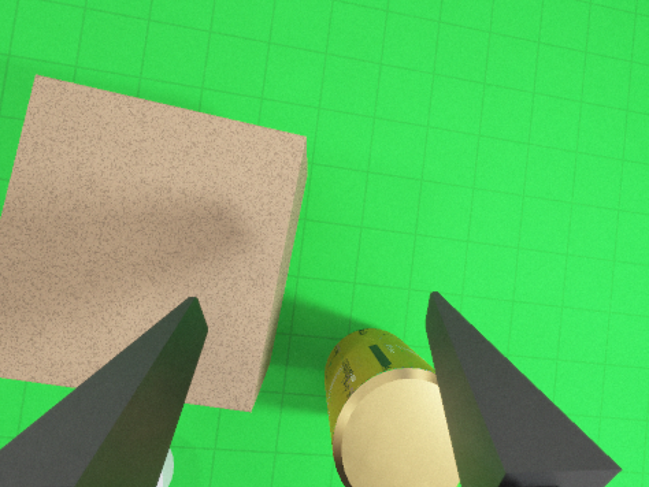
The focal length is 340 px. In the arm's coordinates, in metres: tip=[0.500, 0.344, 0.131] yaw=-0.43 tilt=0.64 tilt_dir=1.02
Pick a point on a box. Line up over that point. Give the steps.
Box: pixel (144, 237)
Spot straight below the gripper: (312, 282)
Offset right in the image: about -0.089 m
Offset up in the image: about 0.032 m
Image right, in the arm's axes = (cos(yaw), sin(yaw)) = (cos(-0.43), sin(-0.43)) = (0.909, -0.417)
Image up, in the arm's axes = (-sin(yaw), cos(yaw)) = (0.417, 0.909)
Move = offset right * image right + offset up * image up = -0.089 * (0.909, -0.417) + 0.032 * (0.417, 0.909) = (-0.068, 0.066) m
New position = tip + move = (0.500, 0.344) + (-0.068, 0.066) = (0.432, 0.410) m
Distance to move = sqrt((-0.068)^2 + 0.066^2) = 0.095 m
Lined up to begin with (within 0.02 m)? 0.095 >= 0.02, so no
